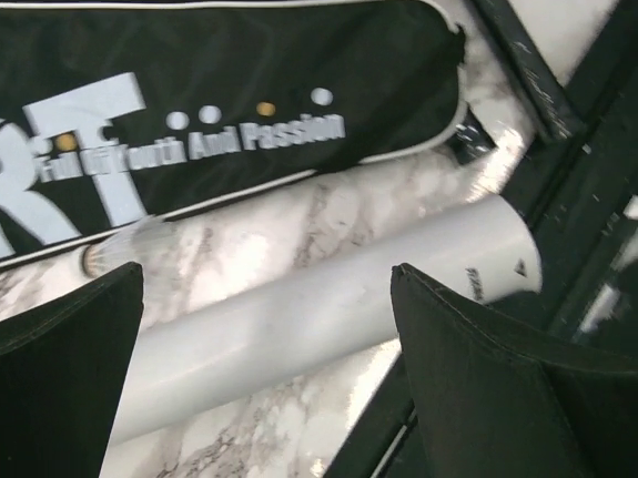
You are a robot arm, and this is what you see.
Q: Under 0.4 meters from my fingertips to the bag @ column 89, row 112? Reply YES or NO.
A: YES
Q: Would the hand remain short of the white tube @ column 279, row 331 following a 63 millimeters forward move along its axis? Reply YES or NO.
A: NO
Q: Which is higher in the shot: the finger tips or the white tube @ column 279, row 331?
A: the finger tips
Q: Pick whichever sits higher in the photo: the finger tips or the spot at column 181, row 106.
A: the spot at column 181, row 106
